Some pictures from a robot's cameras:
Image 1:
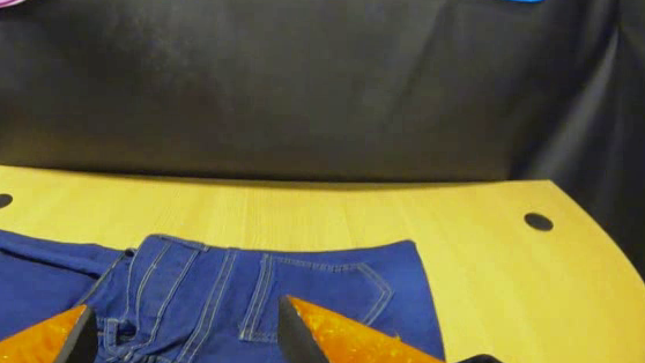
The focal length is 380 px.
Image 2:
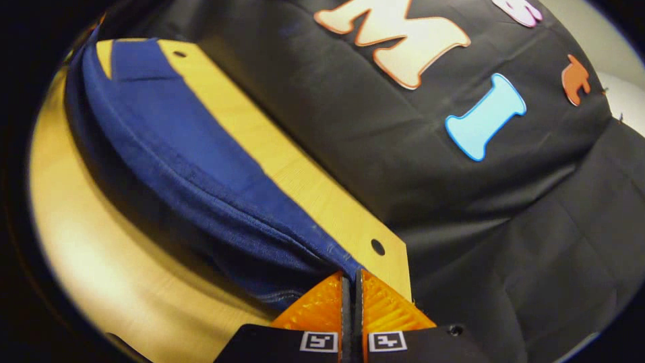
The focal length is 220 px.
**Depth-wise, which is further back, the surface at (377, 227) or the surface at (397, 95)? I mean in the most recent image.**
The surface at (377, 227).

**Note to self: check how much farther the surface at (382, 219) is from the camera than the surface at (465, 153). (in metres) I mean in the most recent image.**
0.198 m.

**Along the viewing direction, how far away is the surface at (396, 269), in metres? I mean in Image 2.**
0.523 m.

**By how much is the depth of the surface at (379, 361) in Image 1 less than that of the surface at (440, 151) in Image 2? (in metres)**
0.367 m.

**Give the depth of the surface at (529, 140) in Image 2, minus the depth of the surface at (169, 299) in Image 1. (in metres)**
0.085 m.

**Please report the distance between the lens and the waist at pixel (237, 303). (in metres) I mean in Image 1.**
0.314 m.

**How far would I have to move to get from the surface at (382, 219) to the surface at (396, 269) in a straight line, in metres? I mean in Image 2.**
0.196 m.

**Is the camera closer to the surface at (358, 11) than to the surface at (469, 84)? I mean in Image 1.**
Yes.

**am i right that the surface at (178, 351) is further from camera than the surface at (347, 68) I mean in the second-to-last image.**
No.

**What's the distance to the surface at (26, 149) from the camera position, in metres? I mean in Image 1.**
0.524 m.

